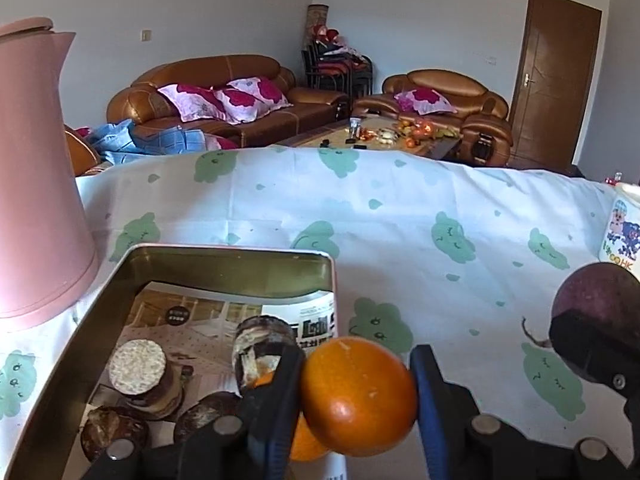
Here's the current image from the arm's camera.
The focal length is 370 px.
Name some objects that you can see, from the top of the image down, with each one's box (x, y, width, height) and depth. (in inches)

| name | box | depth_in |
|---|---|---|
| brown leather sofa | [106, 54, 241, 93] | 75.2 |
| brown leather sofa | [352, 69, 161, 98] | 125.3 |
| pink floral pillow | [227, 77, 64, 34] | 107.2 |
| pink floral pillow | [158, 84, 70, 38] | 78.8 |
| pink floral pillow | [215, 85, 57, 39] | 91.8 |
| pink floral pillow | [394, 87, 63, 28] | 125.5 |
| cut eggplant piece | [232, 315, 65, 77] | 7.2 |
| cut eggplant piece | [109, 339, 74, 81] | 6.2 |
| cut eggplant piece | [173, 391, 68, 52] | 6.0 |
| cut eggplant piece | [80, 407, 69, 54] | 5.3 |

